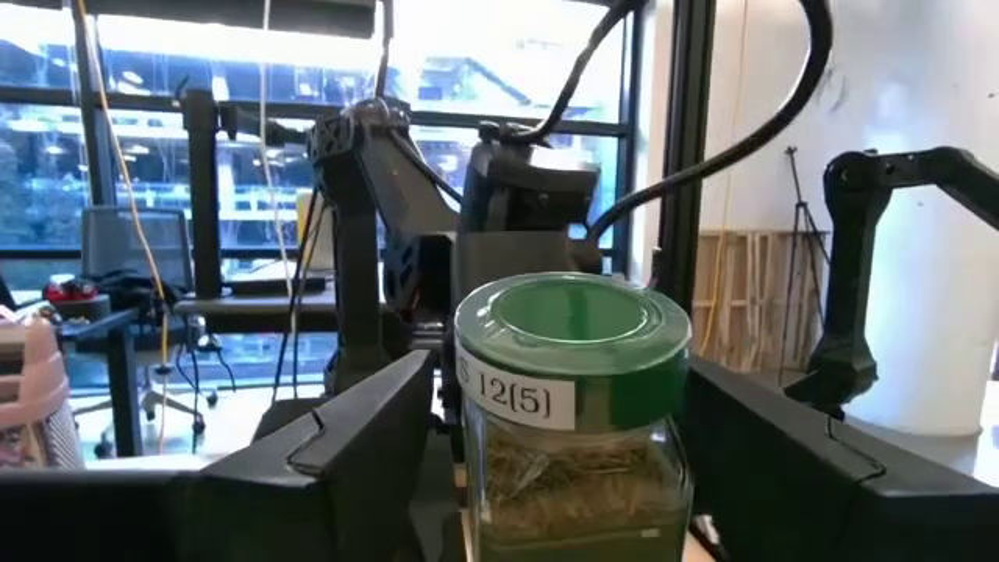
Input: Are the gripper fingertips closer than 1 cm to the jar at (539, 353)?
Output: No
